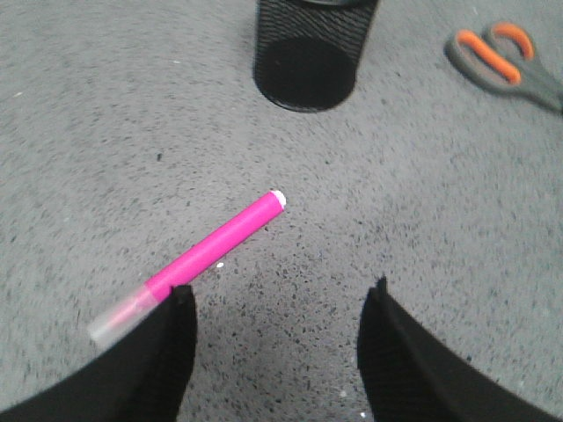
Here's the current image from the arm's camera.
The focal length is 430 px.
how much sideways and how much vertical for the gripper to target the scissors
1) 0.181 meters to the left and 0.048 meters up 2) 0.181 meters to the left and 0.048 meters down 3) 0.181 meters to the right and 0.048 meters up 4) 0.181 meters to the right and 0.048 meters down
3) 0.181 meters to the right and 0.048 meters up
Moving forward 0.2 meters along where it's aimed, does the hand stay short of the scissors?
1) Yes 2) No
1) Yes
